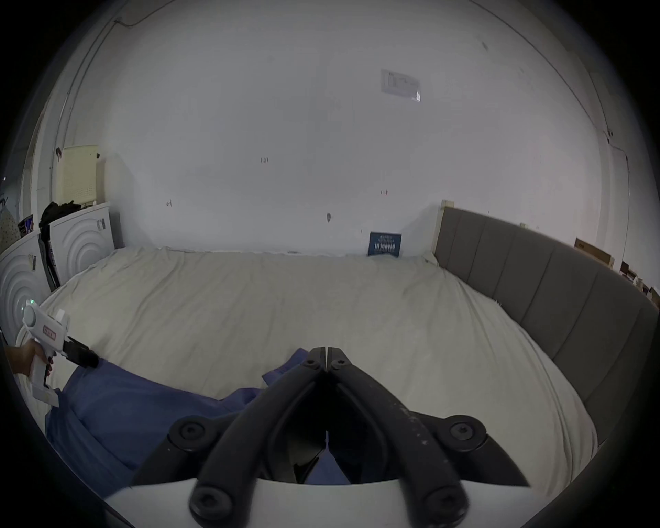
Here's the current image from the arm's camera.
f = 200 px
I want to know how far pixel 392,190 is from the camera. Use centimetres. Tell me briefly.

About 92.6cm from the camera.

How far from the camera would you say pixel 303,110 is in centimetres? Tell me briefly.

76.0cm, roughly.

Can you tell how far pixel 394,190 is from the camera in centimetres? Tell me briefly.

Somewhere near 92.3cm.

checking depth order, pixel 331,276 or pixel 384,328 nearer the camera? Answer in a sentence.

It's pixel 384,328.

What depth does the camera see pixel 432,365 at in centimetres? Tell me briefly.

32.9cm, roughly.

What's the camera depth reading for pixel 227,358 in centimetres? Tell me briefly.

Somewhere near 32.4cm.

